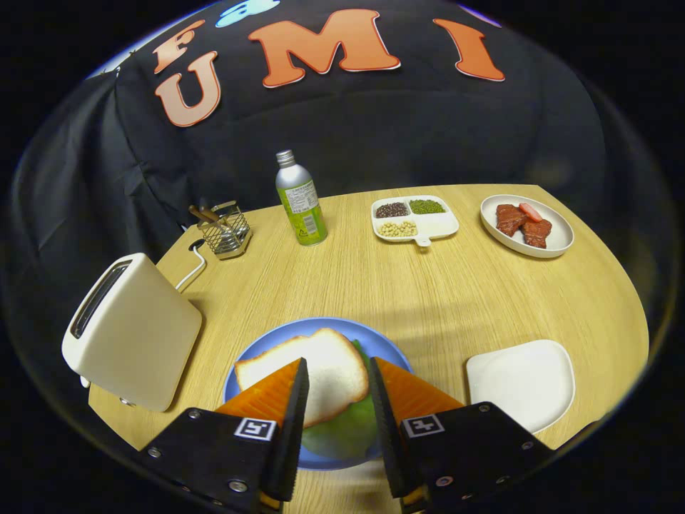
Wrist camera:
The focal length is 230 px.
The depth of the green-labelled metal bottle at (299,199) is 387 mm.
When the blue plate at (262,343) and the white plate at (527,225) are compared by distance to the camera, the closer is the blue plate.
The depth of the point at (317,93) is 474 mm.
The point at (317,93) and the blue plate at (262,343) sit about 662 mm from each other.
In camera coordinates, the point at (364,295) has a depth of 328 mm.
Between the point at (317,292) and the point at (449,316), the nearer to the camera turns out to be the point at (449,316).
